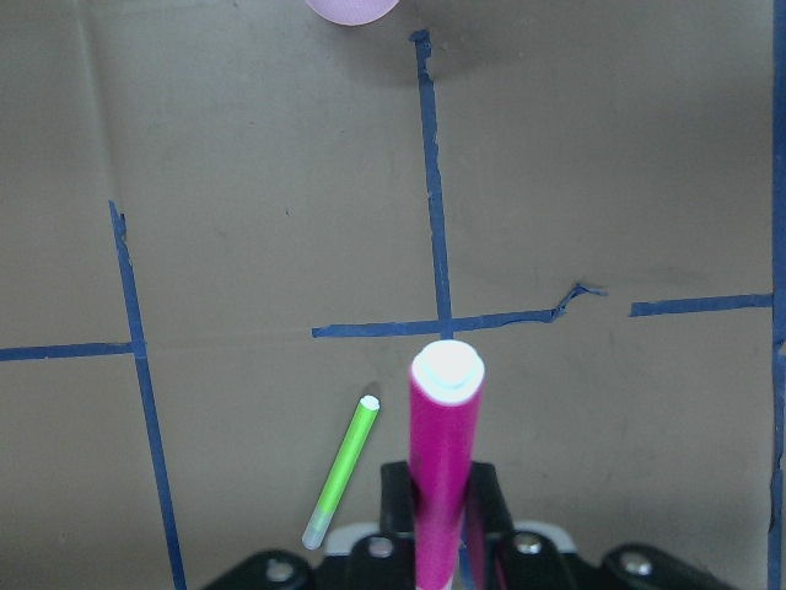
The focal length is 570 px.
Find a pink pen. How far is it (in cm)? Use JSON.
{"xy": [446, 375], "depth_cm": 12.1}
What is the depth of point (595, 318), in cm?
41.8
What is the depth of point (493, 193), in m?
0.408
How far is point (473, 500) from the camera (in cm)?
14.0
